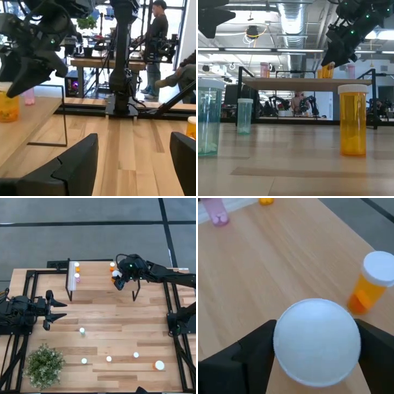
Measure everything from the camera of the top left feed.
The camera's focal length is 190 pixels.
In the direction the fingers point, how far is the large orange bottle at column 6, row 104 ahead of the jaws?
Around 23.8 cm
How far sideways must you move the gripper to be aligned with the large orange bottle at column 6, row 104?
21.7 cm to the left
